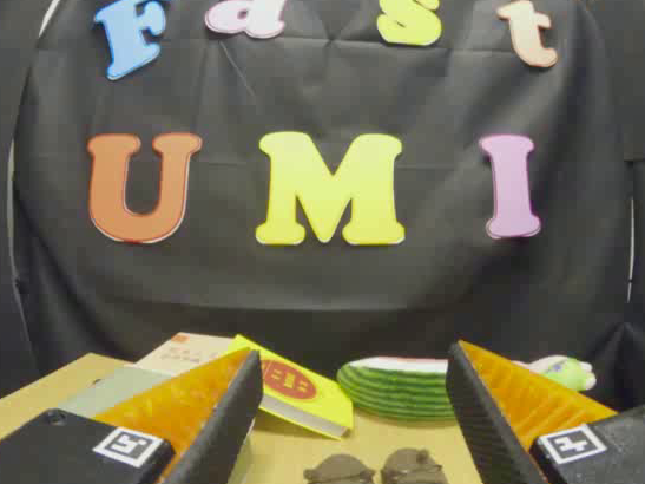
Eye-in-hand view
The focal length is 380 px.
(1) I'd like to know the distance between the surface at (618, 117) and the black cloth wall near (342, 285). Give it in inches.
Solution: 40.2in.
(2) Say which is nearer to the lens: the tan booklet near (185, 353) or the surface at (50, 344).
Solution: The tan booklet near (185, 353).
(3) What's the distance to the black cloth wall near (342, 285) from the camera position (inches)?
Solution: 35.7in.
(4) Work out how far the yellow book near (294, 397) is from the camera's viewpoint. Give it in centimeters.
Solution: 61.6cm.
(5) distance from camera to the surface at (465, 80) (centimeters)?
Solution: 88.7cm.
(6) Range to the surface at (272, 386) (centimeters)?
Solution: 61.6cm.
